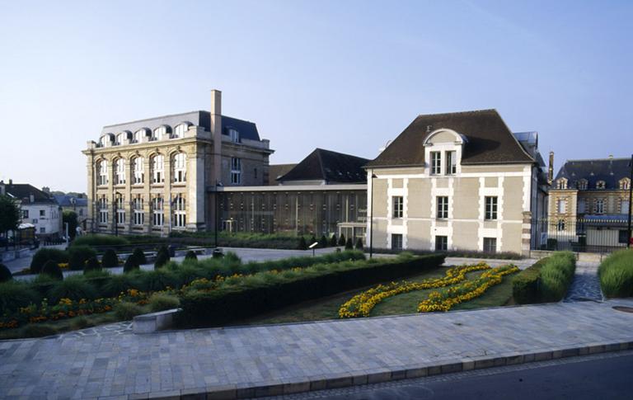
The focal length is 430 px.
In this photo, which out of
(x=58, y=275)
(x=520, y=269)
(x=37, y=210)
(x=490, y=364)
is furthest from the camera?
(x=37, y=210)

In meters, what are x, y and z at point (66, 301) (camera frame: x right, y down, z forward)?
(-7.30, 2.96, 12.53)

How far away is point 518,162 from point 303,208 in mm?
19755

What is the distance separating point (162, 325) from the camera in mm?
10586

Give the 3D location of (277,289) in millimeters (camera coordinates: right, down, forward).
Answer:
(-1179, 2681, 12930)

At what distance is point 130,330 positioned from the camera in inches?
416

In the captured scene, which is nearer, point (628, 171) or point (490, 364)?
point (490, 364)

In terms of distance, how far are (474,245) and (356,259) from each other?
12.2 m

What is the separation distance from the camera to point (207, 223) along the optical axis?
4778 centimetres

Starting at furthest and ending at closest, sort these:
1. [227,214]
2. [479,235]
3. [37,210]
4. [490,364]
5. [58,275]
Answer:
[37,210], [227,214], [479,235], [58,275], [490,364]

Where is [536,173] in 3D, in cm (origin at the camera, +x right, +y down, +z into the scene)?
(1589, -191, 3105)

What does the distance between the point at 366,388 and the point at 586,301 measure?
1105 centimetres

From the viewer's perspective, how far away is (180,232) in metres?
45.6

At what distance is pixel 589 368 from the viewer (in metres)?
8.84

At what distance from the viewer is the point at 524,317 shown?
12.3 m

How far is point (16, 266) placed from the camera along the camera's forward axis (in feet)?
82.9

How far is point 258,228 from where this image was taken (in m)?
44.6

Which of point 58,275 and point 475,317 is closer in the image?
point 475,317

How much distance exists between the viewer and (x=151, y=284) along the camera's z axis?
15.1 meters

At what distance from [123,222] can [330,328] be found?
50.5m

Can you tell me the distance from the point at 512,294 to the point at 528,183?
15.5 metres

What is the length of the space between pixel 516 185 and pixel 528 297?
54.6ft

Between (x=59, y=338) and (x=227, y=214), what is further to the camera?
(x=227, y=214)
